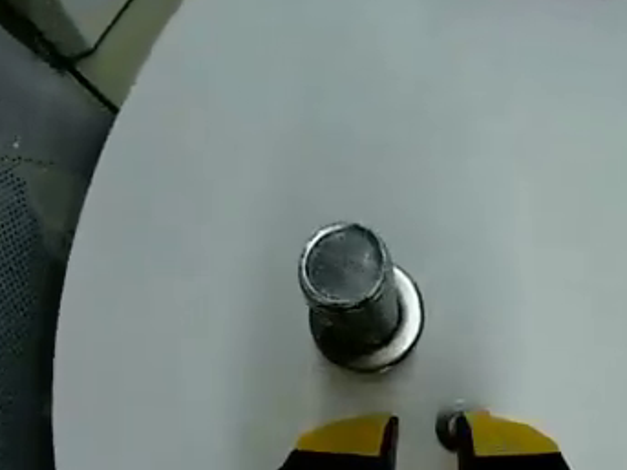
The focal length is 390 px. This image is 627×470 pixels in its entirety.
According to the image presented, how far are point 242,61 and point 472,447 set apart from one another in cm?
21.2

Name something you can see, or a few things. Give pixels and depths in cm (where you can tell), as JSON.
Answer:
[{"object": "short metal threaded stud", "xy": [348, 288], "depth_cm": 7.0}, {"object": "white table", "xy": [624, 229], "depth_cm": 12.2}, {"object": "small grey washer", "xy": [452, 427]}]

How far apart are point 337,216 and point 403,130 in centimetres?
4.9

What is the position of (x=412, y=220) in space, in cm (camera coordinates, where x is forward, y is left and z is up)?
(14.4, -3.7, 0.6)

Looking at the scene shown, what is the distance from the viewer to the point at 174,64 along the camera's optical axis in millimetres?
220

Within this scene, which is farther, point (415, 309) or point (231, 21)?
point (231, 21)

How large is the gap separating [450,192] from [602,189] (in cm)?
6.9

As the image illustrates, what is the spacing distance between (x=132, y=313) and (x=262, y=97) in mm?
119

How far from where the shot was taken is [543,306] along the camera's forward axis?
119 millimetres

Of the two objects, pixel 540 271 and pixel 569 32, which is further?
pixel 569 32

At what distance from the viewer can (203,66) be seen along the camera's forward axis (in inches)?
8.30

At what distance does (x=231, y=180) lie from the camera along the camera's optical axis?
0.558 ft

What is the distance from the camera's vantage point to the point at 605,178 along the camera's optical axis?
132 mm

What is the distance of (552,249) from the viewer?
126 millimetres

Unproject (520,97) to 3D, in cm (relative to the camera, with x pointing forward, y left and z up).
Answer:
(15.7, -9.5, 6.7)

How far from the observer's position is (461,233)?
0.451ft

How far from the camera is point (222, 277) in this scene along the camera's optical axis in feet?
0.500

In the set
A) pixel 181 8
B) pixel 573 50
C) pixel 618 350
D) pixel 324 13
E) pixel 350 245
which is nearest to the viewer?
pixel 350 245
